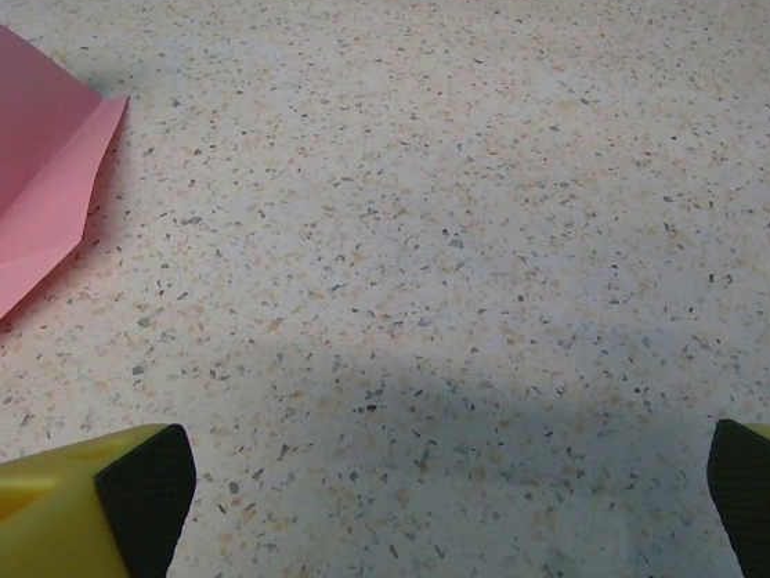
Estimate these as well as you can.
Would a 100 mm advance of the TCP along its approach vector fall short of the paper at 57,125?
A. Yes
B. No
A.
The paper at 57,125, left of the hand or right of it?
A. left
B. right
A.
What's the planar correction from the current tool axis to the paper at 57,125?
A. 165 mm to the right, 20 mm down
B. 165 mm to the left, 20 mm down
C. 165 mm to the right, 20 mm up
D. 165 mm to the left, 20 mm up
D.
